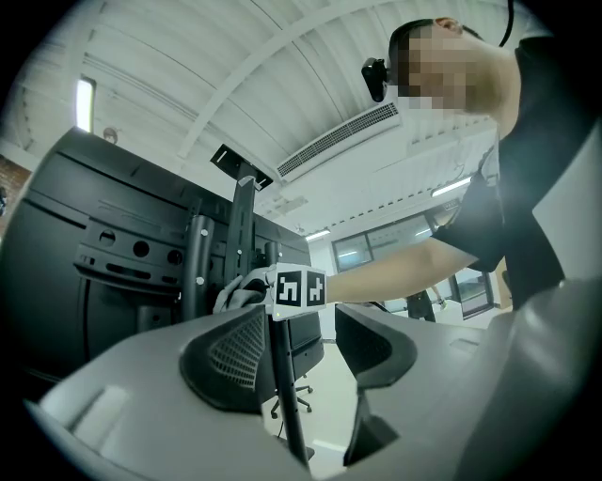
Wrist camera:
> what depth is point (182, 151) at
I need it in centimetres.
roughly 112.6 cm
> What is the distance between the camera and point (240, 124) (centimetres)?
roughly 116.3 cm
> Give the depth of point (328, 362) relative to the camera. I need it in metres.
roughly 2.059 m
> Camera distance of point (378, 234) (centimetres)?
roughly 343.4 cm
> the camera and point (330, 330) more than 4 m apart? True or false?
false
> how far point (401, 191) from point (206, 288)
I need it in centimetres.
roughly 342.1 cm
